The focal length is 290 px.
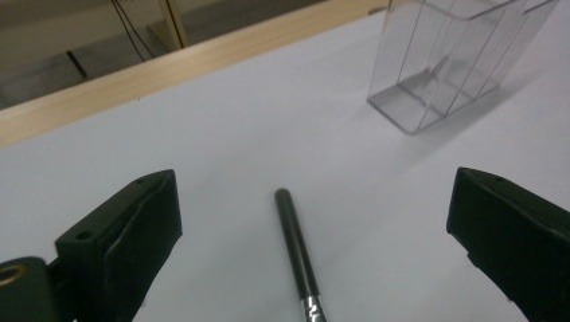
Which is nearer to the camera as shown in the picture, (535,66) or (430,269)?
(430,269)

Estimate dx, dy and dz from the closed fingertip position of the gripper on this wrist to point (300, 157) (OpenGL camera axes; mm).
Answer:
(2, 10, -123)

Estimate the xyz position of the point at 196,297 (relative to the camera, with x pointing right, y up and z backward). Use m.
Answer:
(-0.053, -0.082, -0.174)

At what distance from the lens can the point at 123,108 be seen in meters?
0.278

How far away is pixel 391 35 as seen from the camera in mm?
216

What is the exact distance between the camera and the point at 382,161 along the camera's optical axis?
0.231m

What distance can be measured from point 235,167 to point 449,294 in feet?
0.548

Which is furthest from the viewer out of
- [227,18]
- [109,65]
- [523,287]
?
[227,18]

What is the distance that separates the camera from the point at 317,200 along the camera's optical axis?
21.2 cm

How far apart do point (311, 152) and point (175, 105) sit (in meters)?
0.141

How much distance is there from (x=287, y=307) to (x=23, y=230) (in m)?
0.193

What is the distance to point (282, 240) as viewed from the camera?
19.4 centimetres

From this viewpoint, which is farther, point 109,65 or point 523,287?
point 109,65

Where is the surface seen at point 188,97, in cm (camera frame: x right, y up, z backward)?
(-9.5, 6.3, -28.5)

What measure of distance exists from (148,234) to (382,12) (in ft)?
1.324

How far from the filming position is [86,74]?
1.400 m

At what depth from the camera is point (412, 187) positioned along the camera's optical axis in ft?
0.710

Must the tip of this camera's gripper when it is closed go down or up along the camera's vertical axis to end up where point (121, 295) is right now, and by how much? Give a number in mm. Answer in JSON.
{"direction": "down", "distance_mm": 22}

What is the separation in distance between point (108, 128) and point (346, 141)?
21.2cm

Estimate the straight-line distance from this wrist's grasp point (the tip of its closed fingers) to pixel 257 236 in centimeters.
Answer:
9.8

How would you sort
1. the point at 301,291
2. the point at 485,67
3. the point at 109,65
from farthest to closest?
1. the point at 109,65
2. the point at 485,67
3. the point at 301,291

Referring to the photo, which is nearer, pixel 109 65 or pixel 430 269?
pixel 430 269

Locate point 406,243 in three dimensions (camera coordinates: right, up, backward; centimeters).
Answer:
(7.9, -5.4, -19.1)

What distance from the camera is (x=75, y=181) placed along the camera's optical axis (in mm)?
228

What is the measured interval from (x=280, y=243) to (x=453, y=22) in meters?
0.173

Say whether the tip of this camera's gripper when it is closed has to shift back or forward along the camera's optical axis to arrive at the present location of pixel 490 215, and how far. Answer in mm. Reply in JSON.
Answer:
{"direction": "back", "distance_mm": 45}

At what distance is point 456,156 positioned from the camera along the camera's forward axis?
23.2 centimetres
